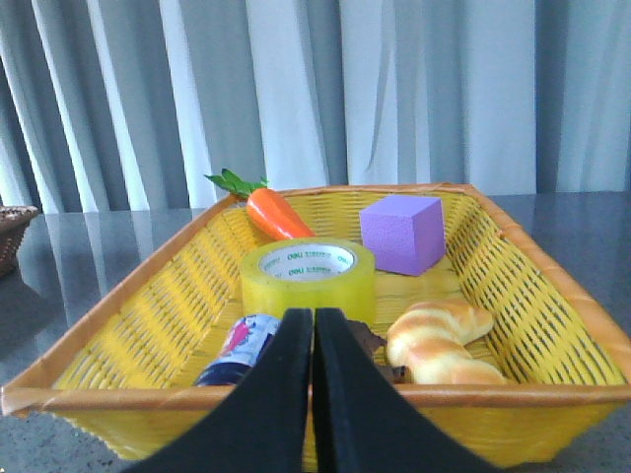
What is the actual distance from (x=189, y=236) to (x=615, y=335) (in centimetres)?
31.6

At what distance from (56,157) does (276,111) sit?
1.333 ft

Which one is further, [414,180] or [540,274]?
[414,180]

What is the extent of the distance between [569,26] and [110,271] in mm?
663

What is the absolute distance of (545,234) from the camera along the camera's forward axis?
1.860ft

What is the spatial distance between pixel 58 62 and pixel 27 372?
2.205 feet

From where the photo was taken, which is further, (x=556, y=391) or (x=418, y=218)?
(x=418, y=218)

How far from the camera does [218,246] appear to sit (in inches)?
17.77

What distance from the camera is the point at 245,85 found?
76.6 centimetres

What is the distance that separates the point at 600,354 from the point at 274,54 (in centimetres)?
60.9

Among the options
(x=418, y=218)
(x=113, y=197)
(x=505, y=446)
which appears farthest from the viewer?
(x=113, y=197)

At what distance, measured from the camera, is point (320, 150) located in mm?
752

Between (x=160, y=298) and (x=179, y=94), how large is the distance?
490 millimetres

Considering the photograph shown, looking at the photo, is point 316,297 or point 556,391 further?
point 316,297

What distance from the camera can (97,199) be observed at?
85.2cm

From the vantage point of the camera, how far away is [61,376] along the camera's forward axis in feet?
0.855

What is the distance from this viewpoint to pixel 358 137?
73.4cm

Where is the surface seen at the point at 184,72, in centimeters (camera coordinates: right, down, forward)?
(-19.4, -23.3, 74.4)

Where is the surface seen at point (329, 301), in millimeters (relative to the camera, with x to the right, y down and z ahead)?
(13, 55, 348)

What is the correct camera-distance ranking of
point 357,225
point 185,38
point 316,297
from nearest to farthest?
point 316,297, point 357,225, point 185,38

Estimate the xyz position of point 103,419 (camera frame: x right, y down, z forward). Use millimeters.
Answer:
(-99, 92, 233)

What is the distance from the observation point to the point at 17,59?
78.1 centimetres

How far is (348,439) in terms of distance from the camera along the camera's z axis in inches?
2.49
